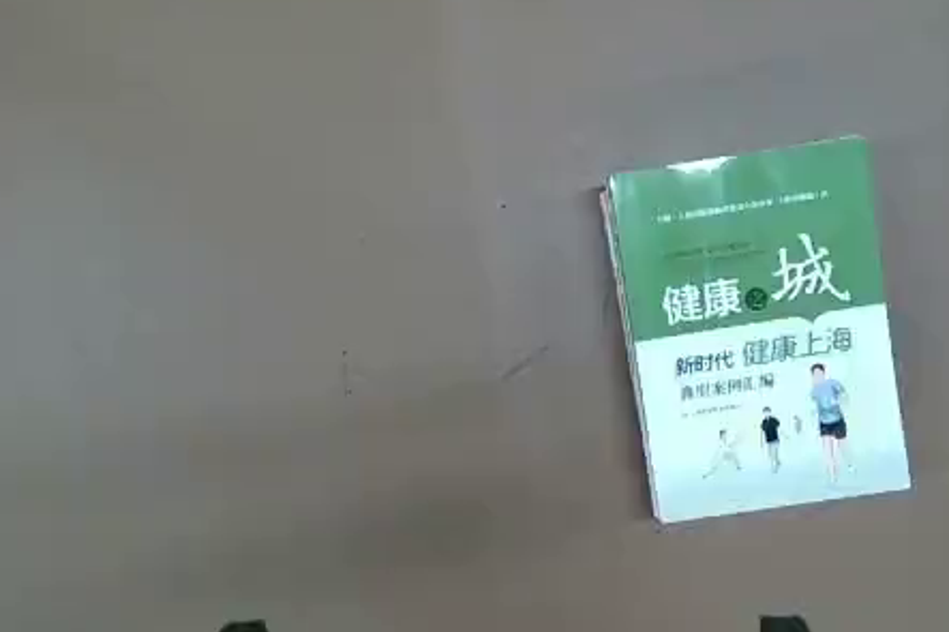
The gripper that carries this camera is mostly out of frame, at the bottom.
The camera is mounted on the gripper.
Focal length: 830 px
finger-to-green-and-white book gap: 0.43 m
